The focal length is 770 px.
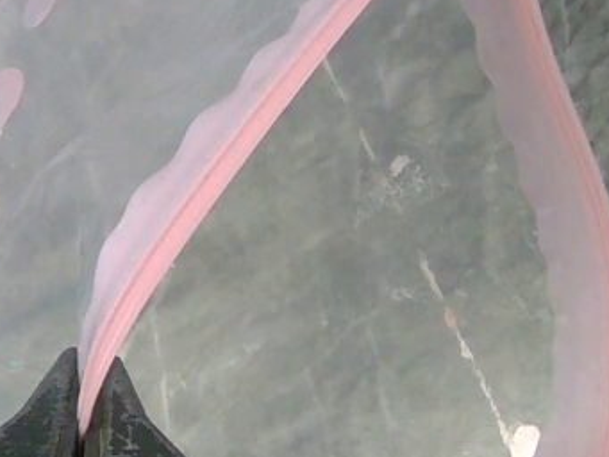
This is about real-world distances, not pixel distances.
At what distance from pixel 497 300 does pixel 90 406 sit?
25.9 centimetres

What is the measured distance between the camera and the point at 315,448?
14.00 inches

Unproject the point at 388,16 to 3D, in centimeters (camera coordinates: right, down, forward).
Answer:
(3.4, -9.1, 35.5)

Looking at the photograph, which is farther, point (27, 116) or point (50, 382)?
point (27, 116)

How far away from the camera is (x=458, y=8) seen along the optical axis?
34.9cm

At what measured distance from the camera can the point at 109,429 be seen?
0.097 metres

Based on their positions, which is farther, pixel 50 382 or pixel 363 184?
pixel 363 184

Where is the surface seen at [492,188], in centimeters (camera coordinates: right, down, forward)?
(7.4, -1.6, 34.4)

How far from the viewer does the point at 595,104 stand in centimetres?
33.7

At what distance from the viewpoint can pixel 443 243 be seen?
13.65 inches

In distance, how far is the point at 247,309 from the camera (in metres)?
0.364

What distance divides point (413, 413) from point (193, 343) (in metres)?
0.104

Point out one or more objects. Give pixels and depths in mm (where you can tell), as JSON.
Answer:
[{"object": "zipper", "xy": [593, 288], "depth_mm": 334}, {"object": "zip-top bag", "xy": [229, 109]}]

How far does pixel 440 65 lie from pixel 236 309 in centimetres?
13.8

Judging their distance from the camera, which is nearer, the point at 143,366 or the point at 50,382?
the point at 50,382

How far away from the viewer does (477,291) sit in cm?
34.4

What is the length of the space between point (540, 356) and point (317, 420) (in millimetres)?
96

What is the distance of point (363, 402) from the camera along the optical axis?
0.352 m
